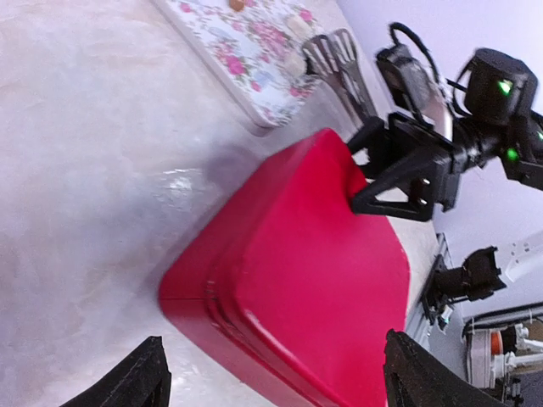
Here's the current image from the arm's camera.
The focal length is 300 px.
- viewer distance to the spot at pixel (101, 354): 13.0 cm.
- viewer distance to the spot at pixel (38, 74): 13.6 cm.
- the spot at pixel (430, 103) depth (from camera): 21.5 cm.
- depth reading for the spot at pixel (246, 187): 22.0 cm.
